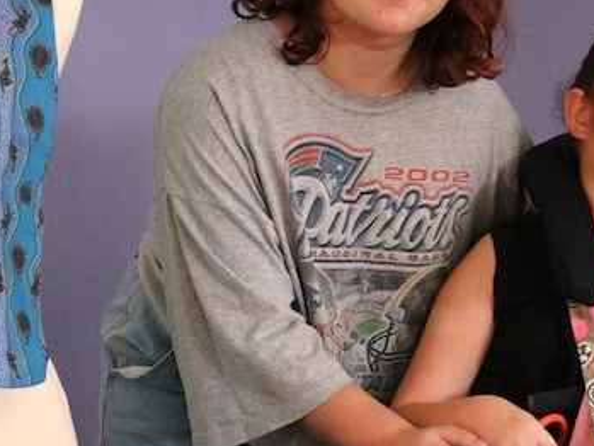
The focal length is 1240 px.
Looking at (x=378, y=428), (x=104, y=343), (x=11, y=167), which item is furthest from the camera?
(x=104, y=343)

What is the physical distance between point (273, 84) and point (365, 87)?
129mm

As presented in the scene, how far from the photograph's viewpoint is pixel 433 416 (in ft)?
4.78

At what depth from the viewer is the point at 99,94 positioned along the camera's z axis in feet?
7.17

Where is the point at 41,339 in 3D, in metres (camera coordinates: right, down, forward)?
(-0.23, 0.10, 1.11)

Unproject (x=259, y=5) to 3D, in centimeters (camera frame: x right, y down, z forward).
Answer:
(-5, -28, 163)

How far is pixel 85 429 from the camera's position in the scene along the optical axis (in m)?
2.24

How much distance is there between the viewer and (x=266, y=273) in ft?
4.78

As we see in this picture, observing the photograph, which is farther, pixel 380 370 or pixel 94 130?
pixel 94 130

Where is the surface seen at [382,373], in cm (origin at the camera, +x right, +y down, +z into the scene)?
(11, 19, 158)

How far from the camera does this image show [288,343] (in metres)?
1.42

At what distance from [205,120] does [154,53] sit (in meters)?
0.83

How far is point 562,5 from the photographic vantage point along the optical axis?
2.82 meters

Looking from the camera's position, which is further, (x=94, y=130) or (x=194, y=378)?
(x=94, y=130)

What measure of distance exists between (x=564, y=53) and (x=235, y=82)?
1.49 m

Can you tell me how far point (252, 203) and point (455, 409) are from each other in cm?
34

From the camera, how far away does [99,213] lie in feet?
7.26

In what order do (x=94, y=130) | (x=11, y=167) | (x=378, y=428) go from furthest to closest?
(x=94, y=130) > (x=378, y=428) > (x=11, y=167)

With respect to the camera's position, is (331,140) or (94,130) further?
(94,130)

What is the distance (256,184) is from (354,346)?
0.24 metres

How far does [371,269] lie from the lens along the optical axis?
1.56m

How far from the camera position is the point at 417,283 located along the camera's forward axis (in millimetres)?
1602

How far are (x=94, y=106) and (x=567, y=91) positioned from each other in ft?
2.78
